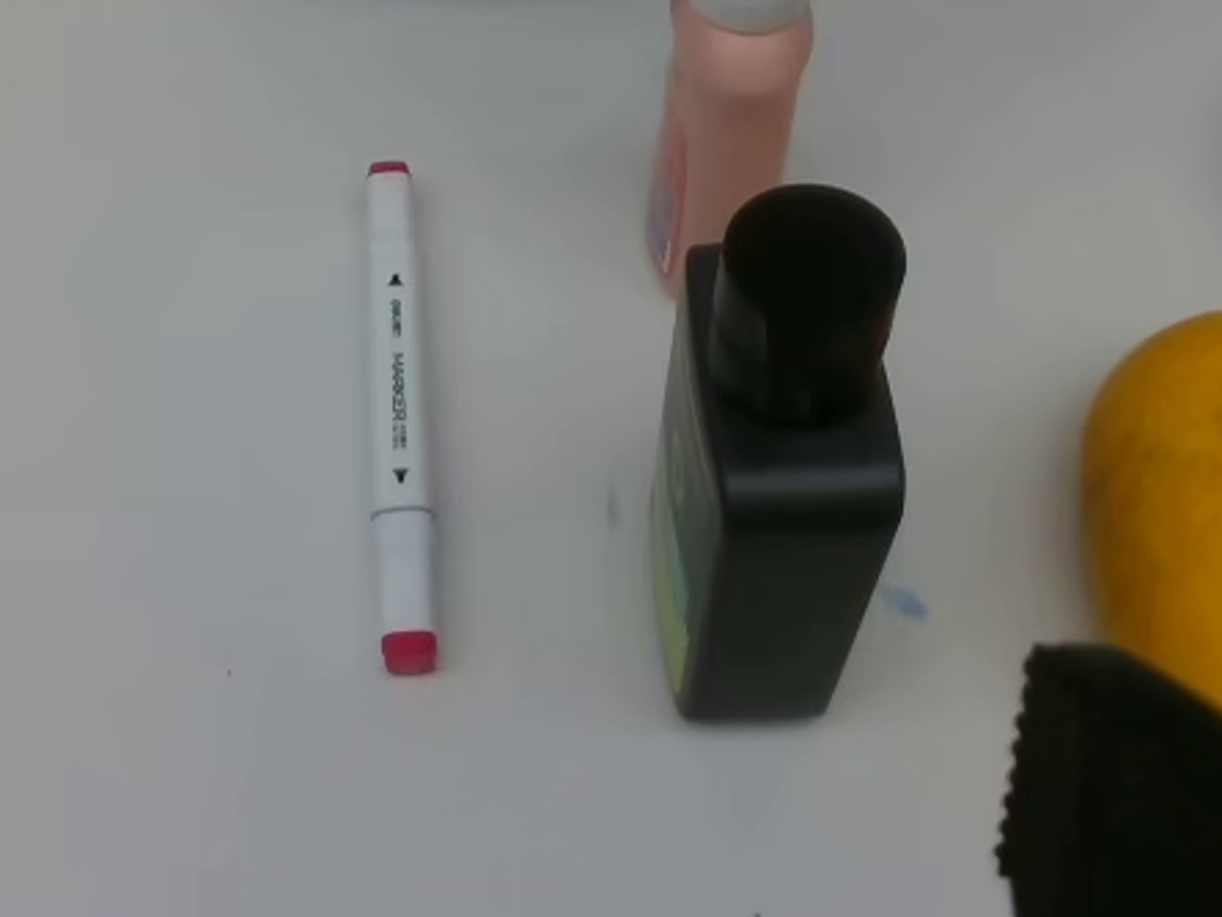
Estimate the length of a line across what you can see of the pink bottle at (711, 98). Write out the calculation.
Physical size ≈ 3.1 cm
Endpoints: (666, 94), (794, 108)
Apparent size = √((794 − 666)² + (108 − 94)²) = 129 px
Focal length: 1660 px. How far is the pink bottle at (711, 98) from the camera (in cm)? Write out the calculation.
Distance from the camera = focal length × physical size / apparent size = 1660 × 3.1 / 129 = 39.9 cm
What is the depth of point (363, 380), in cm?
44.0
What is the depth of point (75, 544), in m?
0.412
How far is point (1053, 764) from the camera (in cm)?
11.4
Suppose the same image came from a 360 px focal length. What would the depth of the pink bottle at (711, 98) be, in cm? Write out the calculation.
Distance from the camera = focal length × physical size / apparent size = 360 × 3.1 / 129 = 8.7 cm
